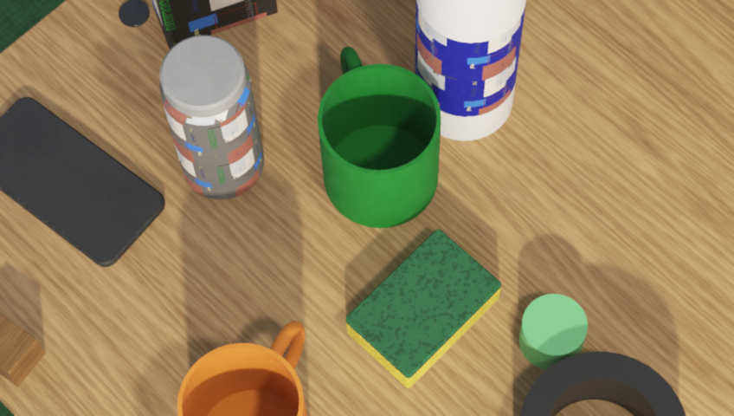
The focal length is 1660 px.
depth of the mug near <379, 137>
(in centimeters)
125.9 cm

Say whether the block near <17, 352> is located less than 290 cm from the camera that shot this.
yes

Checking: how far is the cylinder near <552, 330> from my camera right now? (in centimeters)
116.2 cm

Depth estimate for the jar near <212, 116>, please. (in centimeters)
112.5 cm

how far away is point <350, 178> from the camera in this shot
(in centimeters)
116.7 cm

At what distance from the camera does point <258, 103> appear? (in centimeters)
127.8 cm

